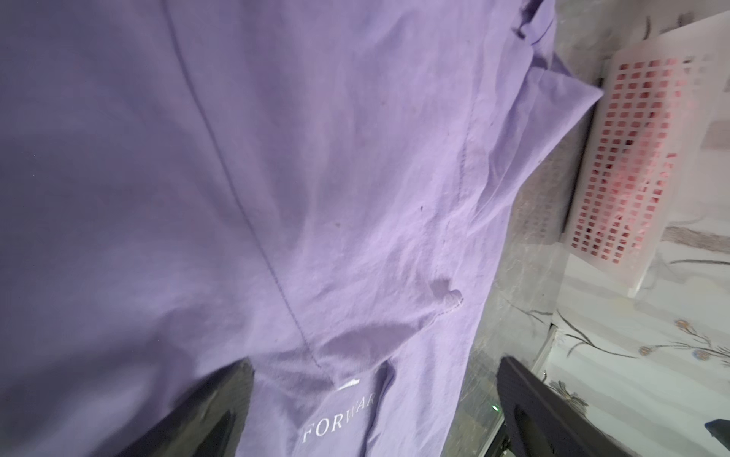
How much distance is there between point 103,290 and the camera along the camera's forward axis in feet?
0.206

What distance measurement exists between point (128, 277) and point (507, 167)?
0.192 m

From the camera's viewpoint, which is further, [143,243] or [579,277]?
[579,277]

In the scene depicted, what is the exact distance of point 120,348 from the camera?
67 mm

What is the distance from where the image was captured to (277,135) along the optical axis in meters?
0.078

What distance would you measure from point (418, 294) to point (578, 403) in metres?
0.949

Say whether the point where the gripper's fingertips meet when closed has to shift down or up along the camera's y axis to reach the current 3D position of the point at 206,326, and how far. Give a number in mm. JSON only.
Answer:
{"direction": "up", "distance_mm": 21}

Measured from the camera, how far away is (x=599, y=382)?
26.81 inches

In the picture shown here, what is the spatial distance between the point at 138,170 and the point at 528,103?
0.685 ft

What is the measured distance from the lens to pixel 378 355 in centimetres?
13.5

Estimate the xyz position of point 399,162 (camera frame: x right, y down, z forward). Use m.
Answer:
(0.012, -0.025, 0.107)

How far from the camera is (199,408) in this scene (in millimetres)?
74

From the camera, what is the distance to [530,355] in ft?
1.849

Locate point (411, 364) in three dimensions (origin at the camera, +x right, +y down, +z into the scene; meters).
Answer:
(0.028, 0.088, 0.173)

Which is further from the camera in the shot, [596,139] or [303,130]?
[596,139]

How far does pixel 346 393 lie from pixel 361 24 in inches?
6.09

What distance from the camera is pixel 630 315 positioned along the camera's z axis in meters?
0.578

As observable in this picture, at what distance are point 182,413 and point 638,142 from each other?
0.490 metres

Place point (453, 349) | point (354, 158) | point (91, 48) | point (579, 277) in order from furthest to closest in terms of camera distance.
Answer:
1. point (579, 277)
2. point (453, 349)
3. point (354, 158)
4. point (91, 48)

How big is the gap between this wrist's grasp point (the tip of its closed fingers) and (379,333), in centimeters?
4.0

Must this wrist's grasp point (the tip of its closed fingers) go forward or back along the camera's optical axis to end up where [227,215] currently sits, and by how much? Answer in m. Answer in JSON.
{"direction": "back", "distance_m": 0.019}

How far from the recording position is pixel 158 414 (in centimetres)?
7.6

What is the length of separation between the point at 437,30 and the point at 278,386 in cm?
14.7

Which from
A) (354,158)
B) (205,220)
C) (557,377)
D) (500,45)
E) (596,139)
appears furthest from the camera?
(557,377)

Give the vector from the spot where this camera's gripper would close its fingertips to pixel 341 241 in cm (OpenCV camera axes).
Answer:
(-1.2, -4.4, 0.9)

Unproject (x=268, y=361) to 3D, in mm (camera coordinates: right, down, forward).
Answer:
(-39, 49, 98)

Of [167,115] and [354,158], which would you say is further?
[354,158]
